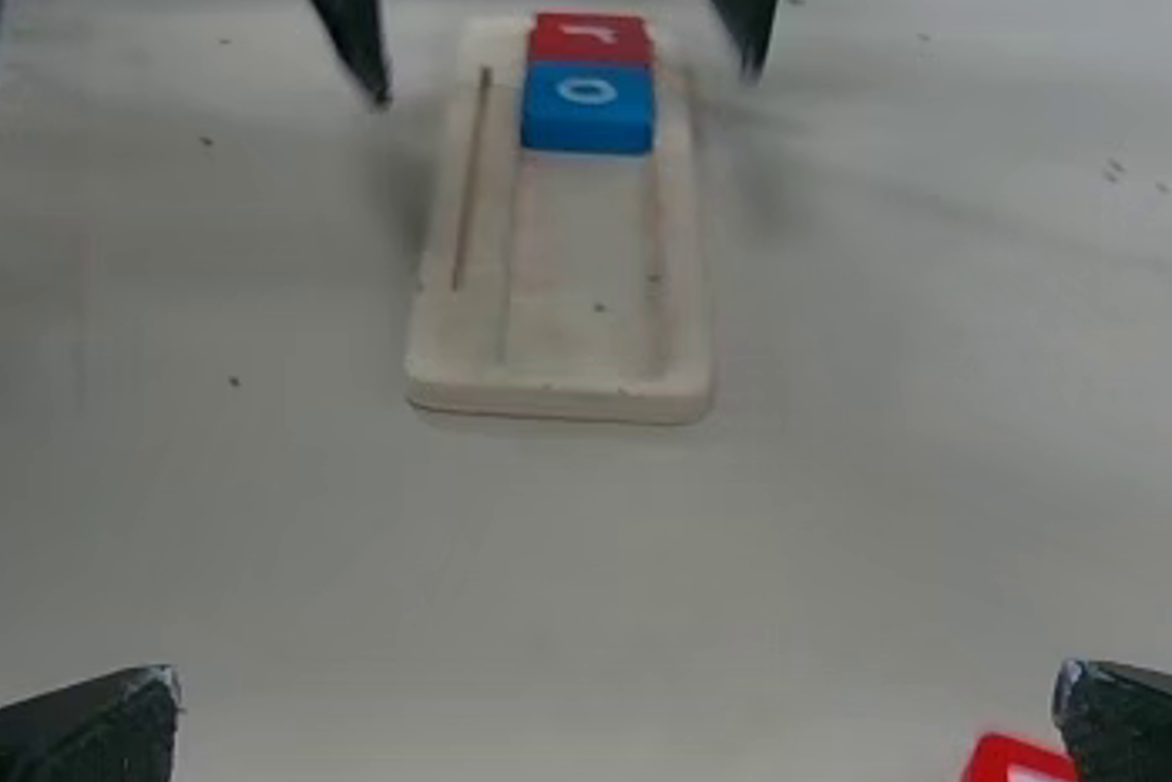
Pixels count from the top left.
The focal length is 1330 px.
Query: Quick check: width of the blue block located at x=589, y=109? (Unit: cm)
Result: 3.1
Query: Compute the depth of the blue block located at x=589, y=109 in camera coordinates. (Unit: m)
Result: 0.318
